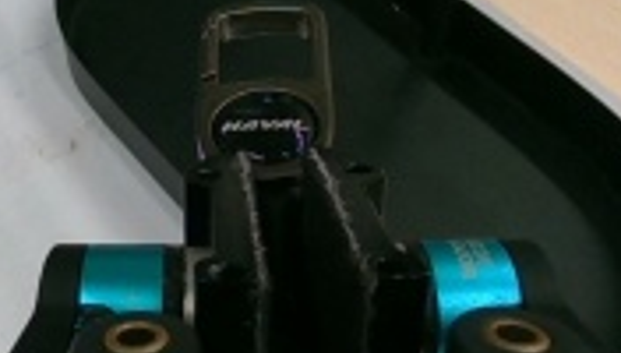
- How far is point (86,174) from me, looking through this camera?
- 31.7 cm
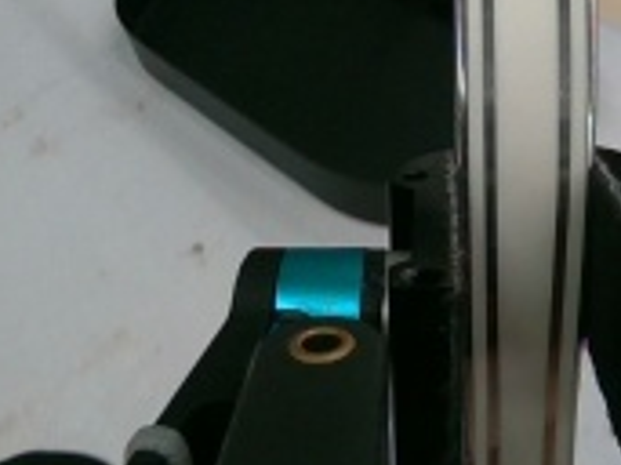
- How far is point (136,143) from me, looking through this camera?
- 42.7 cm
